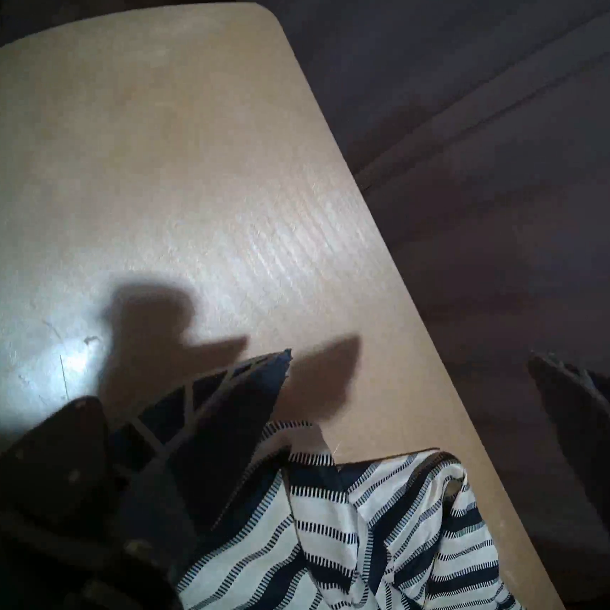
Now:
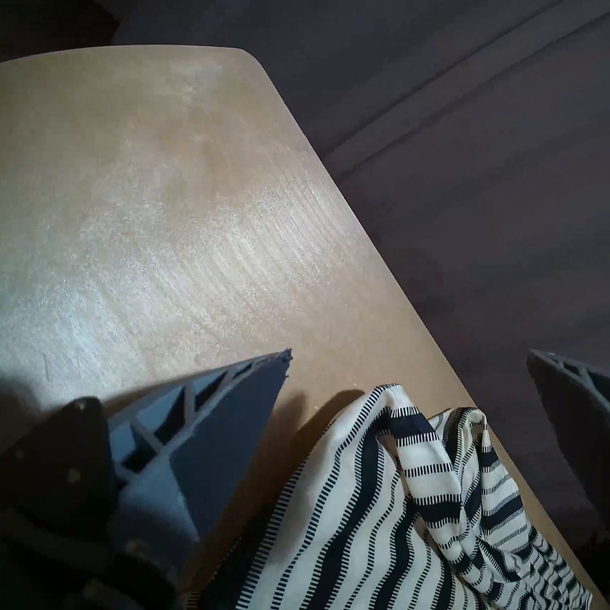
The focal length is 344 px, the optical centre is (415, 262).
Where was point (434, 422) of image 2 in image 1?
[393, 464]
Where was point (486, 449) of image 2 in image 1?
[459, 513]
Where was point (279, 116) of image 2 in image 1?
[286, 78]
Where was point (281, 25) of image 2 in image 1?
out of view
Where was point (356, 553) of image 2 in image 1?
[204, 577]
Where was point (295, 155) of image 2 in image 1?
[294, 125]
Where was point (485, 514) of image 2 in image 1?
[433, 579]
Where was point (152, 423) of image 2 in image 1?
on the gripper
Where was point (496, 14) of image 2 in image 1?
out of view
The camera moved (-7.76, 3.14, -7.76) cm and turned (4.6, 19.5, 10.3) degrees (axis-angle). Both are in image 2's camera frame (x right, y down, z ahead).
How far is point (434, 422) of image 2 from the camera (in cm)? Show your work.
Match in image 1: (393, 464)
Lens distortion: too large to triangulate
Depth ≈ 28.7 cm
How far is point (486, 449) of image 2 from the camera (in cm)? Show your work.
Match in image 1: (459, 513)
Lens distortion: too large to triangulate
Depth ≈ 29.9 cm
